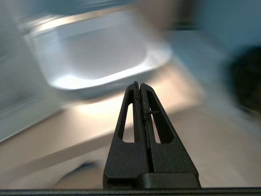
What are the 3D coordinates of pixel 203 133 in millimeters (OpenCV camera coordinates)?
(594, 288, 1467)

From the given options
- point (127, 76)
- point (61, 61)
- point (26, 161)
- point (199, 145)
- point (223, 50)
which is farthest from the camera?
point (223, 50)

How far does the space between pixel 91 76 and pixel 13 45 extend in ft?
0.968

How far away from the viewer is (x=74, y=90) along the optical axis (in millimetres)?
492

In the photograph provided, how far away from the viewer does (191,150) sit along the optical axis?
4.442 ft

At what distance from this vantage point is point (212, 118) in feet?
5.081

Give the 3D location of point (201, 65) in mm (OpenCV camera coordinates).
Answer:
(679, -310, 1731)

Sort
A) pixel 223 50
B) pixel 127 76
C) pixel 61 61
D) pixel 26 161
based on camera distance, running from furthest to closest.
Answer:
pixel 223 50 → pixel 61 61 → pixel 127 76 → pixel 26 161

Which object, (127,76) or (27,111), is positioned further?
(127,76)

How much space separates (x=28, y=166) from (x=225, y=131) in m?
1.477

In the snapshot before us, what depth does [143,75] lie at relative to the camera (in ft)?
1.876

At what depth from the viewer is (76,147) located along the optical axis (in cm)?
45.7

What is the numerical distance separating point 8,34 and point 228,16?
2.036 m

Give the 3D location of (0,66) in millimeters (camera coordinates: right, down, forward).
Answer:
(-250, -60, 331)

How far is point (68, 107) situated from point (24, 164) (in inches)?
7.16

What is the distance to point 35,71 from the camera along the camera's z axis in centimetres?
37.8

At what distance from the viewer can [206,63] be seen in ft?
5.781

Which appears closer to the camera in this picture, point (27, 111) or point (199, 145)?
point (27, 111)

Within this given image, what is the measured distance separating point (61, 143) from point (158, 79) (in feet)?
1.143

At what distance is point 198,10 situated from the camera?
2.079 metres

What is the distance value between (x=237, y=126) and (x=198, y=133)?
1.126ft

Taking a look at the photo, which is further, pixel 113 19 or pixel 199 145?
pixel 199 145

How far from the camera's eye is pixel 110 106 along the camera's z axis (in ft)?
1.719
